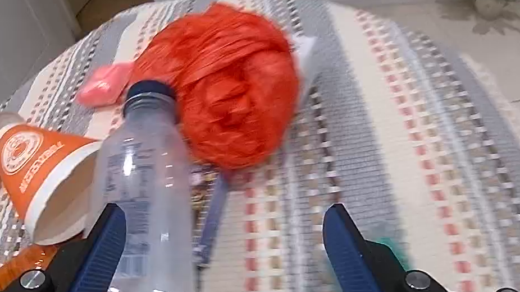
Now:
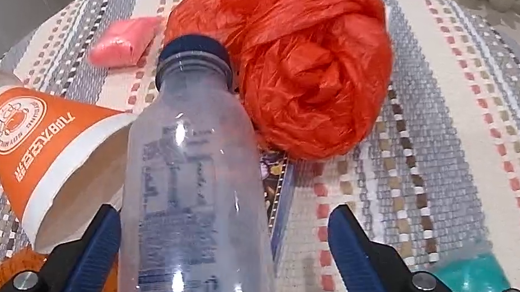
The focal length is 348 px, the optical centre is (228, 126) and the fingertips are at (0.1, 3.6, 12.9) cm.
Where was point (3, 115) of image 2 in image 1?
[10, 145]
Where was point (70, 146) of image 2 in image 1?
[58, 165]
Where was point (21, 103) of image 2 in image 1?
[24, 136]
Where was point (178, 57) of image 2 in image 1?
[135, 98]
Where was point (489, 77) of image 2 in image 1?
[415, 87]
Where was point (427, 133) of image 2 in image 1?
[348, 142]
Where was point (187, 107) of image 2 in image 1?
[139, 134]
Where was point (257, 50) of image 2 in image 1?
[188, 88]
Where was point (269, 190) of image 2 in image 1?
[201, 193]
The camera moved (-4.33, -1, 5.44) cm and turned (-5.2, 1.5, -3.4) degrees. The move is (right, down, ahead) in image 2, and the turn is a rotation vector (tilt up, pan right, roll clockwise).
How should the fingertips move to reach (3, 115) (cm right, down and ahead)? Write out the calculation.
Same point in image 1: (10, 145)
Lens distortion: too large to triangulate
Depth by eye ≈ 18.5 cm
Right of the camera ≈ -14.1 cm
Down from the camera ≈ -0.7 cm
From the fingertips = (right, down, depth) - fingertips = (-14.1, -0.7, 18.5) - (0.1, 3.6, 12.9) = (-14.2, -4.3, 5.6) cm
Would the fingertips close on that exact spot? no
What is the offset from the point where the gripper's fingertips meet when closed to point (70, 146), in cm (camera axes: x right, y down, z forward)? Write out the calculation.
Same point in image 1: (58, 165)
Lens distortion: too large to triangulate
Depth by eye ≈ 15.9 cm
Right of the camera ≈ -7.8 cm
Down from the camera ≈ 1.0 cm
From the fingertips = (right, down, depth) - fingertips = (-7.8, 1.0, 15.9) - (0.1, 3.6, 12.9) = (-7.9, -2.6, 3.0) cm
Would the fingertips close on that exact spot? no
